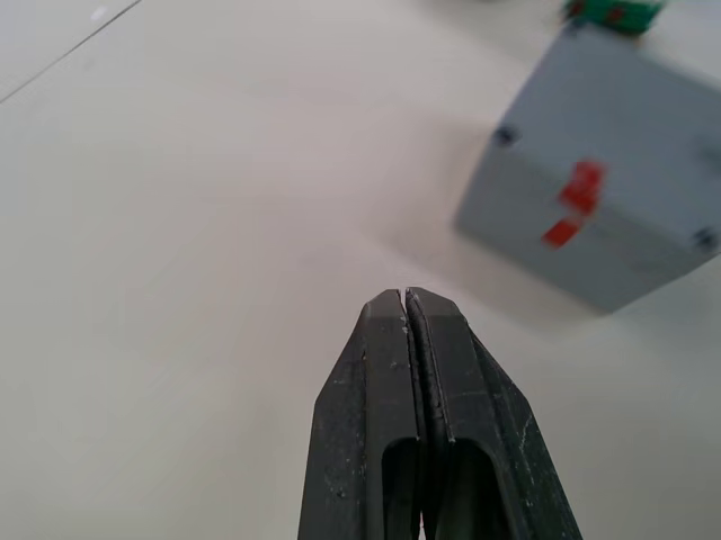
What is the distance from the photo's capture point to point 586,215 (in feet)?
0.47

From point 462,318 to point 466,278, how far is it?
0.349ft

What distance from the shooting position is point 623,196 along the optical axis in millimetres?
134

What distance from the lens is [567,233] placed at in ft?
0.51

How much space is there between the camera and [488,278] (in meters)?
0.18

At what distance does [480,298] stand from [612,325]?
0.05 meters

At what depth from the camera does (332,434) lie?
0.06 metres

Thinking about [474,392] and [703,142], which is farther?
[703,142]

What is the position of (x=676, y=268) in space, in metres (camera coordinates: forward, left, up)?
(0.142, -0.101, 0.000)

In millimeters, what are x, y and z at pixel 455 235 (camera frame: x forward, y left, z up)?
(187, -39, 14)

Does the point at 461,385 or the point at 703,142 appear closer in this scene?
the point at 461,385

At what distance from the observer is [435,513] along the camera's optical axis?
0.208 ft

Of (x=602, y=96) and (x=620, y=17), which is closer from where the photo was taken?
(x=602, y=96)

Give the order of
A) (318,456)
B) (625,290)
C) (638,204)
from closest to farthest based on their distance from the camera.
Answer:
(318,456)
(638,204)
(625,290)

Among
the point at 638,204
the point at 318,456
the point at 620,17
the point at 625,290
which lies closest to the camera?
the point at 318,456

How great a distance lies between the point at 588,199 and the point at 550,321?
54mm

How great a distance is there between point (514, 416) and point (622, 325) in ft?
0.45

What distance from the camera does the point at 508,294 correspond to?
17.7 cm

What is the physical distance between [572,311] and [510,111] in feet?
0.27

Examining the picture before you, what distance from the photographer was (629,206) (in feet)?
0.44

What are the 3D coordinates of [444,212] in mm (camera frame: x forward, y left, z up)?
(191, -35, 24)

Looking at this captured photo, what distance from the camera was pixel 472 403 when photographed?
62 mm
